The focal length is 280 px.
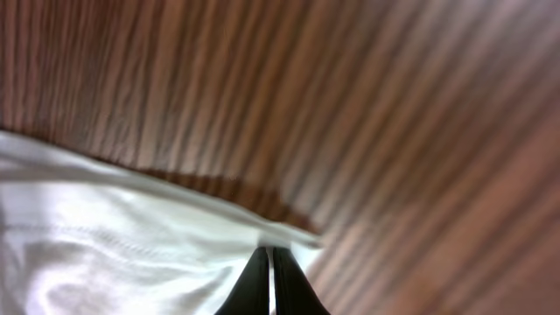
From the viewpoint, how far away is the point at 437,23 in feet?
0.232

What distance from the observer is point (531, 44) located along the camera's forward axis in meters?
0.073

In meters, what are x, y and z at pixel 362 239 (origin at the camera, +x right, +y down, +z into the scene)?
(0.031, 0.030, 0.102)

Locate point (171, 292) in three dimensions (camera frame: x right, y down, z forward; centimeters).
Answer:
(-4.2, 5.5, 11.3)

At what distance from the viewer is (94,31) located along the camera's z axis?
72 millimetres

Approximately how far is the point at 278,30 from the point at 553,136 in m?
0.087

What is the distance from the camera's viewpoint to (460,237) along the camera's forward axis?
102 millimetres

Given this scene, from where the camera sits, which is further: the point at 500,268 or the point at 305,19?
the point at 500,268

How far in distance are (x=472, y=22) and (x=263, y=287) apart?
0.083 meters

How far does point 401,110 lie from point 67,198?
0.361 feet

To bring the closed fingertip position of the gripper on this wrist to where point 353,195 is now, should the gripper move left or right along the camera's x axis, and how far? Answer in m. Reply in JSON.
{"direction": "right", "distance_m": 0.025}

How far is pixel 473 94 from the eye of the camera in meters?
0.079

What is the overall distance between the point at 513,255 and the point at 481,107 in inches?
2.56

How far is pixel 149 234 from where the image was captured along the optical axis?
100 millimetres

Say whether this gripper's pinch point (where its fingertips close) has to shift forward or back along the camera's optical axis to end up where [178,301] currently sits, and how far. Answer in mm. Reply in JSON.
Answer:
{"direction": "forward", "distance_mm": 21}

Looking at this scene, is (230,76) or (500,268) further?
(500,268)

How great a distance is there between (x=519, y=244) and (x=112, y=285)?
0.156m

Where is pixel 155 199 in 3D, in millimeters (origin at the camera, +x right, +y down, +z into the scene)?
(-40, 14, 93)

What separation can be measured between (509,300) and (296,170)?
11.0 cm

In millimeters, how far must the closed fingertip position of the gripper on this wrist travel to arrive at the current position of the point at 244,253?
14

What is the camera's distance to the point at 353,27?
0.234ft

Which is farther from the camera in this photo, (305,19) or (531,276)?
(531,276)

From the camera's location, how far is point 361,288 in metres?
0.113

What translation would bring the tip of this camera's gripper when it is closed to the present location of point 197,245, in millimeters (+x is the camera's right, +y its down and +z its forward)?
(-29, -3, 7)

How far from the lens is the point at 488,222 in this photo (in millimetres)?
99
